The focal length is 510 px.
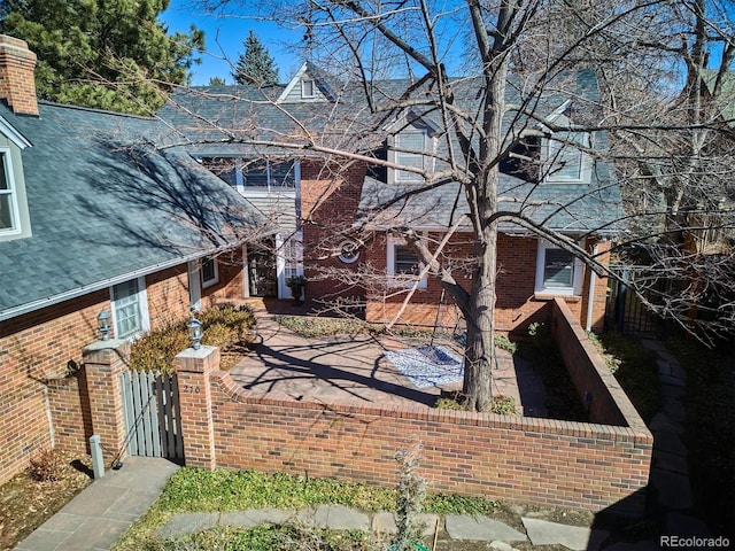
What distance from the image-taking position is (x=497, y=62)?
22.5 ft

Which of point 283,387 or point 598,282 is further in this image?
point 598,282

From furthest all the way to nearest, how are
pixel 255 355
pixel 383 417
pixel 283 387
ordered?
pixel 255 355 → pixel 283 387 → pixel 383 417

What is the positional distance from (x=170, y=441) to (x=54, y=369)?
2464 millimetres

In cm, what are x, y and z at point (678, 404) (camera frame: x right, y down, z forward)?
(592, 246, 971)

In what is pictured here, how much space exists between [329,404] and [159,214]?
743 centimetres

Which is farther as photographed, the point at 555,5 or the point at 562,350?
the point at 562,350

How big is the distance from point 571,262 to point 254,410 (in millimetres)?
9166

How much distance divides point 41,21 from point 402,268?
68.4ft

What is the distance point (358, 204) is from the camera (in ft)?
46.4

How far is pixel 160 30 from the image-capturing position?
22.8 m

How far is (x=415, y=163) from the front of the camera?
13883 millimetres

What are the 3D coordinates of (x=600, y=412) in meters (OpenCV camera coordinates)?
(3.54, 2.09, 7.77)

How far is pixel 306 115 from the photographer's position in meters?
15.4

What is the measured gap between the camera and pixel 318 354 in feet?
39.5

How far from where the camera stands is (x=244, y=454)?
23.4ft

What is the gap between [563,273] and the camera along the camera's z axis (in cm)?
1298

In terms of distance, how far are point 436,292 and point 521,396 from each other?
4316 mm

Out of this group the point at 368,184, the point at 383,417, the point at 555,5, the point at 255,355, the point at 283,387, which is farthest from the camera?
the point at 368,184

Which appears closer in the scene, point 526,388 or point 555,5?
point 555,5

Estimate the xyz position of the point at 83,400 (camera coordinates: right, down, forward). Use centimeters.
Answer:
(-421, 184, 754)

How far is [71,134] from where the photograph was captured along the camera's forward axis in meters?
12.0

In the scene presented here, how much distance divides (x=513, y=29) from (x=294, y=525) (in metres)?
7.59
